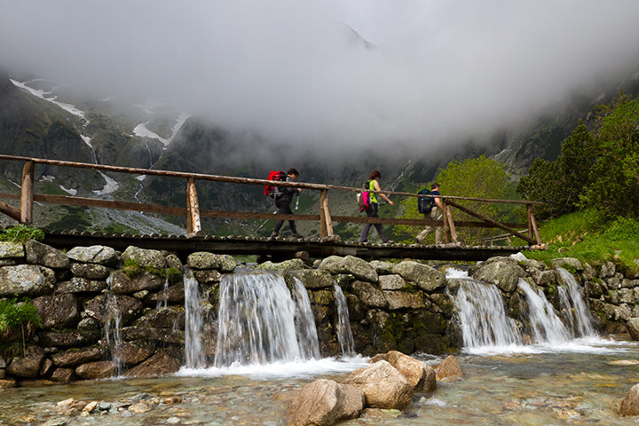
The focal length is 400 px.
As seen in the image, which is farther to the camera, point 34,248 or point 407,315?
point 407,315

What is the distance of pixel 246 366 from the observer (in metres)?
8.06

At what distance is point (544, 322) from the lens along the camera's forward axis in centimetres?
1202

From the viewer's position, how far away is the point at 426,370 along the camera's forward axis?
6199mm

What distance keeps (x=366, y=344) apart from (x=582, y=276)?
30.2ft

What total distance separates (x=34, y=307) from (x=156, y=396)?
9.64 feet

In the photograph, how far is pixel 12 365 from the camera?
637 centimetres

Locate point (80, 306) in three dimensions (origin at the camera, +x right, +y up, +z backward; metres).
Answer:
(-4.40, -1.72, -7.33)

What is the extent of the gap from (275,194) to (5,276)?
25.7 feet

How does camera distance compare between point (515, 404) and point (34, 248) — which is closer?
point (515, 404)

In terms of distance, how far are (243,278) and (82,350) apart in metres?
3.29

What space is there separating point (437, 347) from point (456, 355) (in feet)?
1.92

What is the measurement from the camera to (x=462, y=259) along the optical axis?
15.9 meters

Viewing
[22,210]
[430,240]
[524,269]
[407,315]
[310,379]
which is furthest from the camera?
[430,240]

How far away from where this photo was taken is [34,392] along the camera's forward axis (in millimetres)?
5902

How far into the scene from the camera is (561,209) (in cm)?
2591

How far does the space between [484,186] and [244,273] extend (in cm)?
2879

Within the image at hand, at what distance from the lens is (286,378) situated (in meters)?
7.02

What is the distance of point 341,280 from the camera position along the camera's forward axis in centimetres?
988

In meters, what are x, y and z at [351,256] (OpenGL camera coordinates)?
(0.82, -1.14, -10.32)

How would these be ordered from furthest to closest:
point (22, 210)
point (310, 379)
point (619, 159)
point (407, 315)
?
1. point (619, 159)
2. point (407, 315)
3. point (22, 210)
4. point (310, 379)

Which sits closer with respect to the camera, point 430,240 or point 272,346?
point 272,346

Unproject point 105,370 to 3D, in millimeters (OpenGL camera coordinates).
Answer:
(-3763, -2766, -7000)
